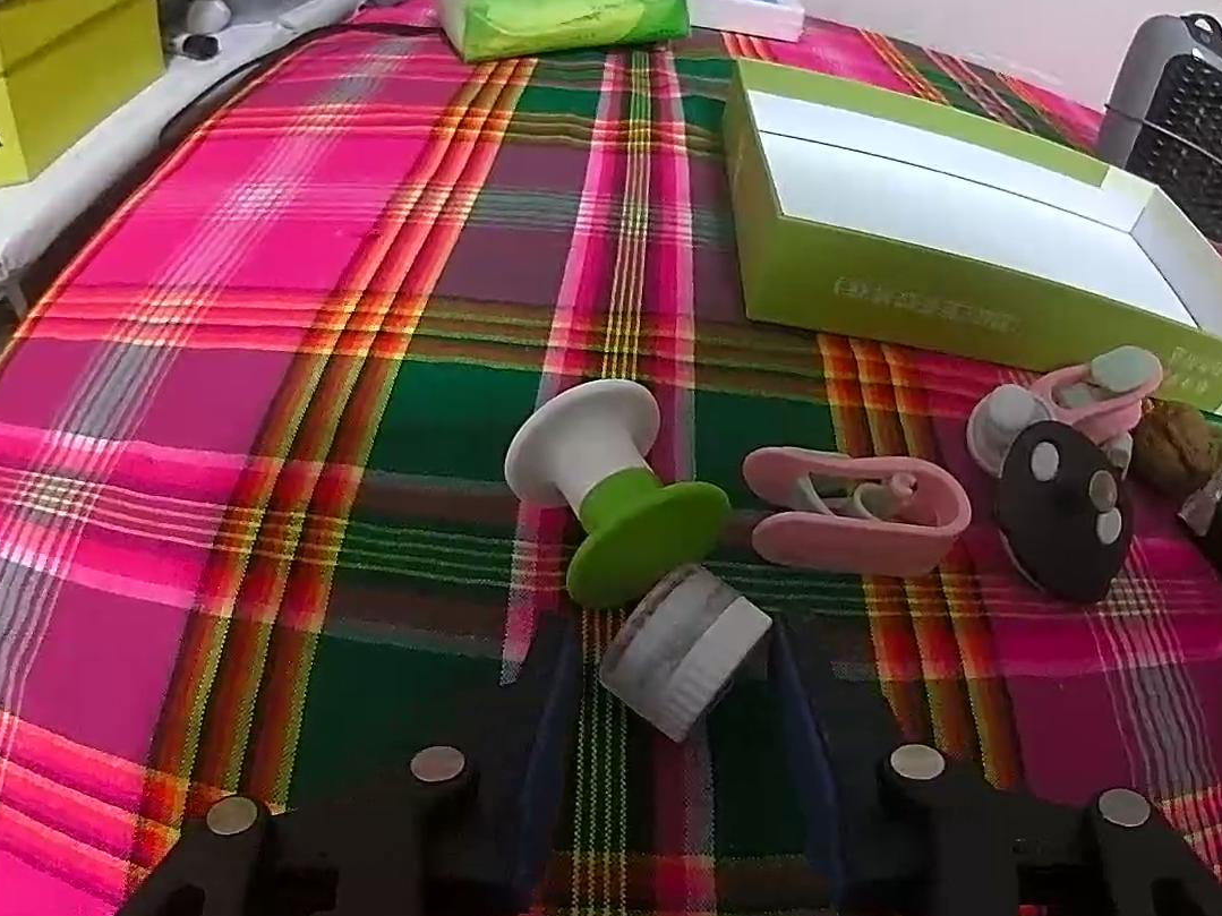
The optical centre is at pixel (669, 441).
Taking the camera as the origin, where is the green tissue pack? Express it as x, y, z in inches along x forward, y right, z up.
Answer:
(12.1, -3.3, 9.3)
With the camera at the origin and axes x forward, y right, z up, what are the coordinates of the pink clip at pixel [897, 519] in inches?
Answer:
(5.9, 2.0, -0.6)
